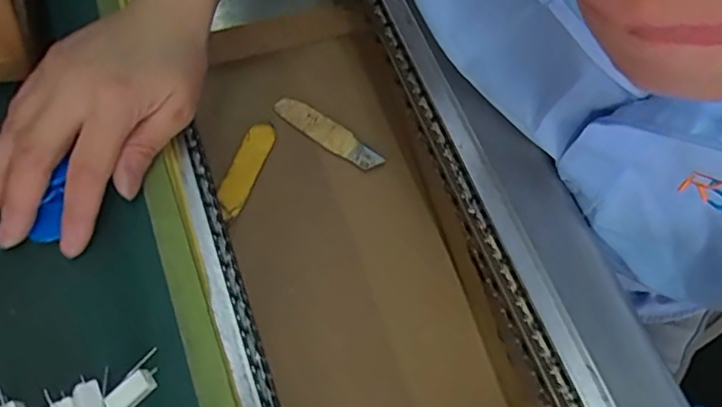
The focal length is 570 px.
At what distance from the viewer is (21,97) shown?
29.2 cm

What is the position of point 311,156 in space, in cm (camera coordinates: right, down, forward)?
(-3.9, -3.7, 45.5)

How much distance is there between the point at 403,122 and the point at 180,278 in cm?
23.1

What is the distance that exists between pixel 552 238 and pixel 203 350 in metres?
0.192

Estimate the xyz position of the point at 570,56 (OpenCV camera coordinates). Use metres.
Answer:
(0.089, -0.063, 0.245)

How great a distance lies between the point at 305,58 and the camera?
486 millimetres

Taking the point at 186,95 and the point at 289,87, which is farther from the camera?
the point at 289,87

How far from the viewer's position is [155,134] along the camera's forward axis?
0.992 ft

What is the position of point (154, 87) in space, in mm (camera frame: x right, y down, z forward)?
(-107, -60, 297)

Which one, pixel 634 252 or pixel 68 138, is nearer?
pixel 68 138

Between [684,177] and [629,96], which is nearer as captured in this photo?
[629,96]

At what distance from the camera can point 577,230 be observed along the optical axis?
0.315 meters

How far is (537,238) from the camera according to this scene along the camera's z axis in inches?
12.37

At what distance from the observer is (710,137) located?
0.205 m

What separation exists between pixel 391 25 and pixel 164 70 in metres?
0.151

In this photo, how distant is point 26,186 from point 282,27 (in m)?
0.259

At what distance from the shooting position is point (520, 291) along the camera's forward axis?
1.016 ft

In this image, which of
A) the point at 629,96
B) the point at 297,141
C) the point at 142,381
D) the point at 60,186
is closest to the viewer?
the point at 629,96

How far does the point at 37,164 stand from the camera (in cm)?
28.6

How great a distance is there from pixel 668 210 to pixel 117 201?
282mm

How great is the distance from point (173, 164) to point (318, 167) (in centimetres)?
15.3

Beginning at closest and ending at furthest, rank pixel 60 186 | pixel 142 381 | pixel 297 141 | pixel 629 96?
pixel 629 96 < pixel 142 381 < pixel 60 186 < pixel 297 141

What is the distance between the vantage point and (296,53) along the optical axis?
0.487 m
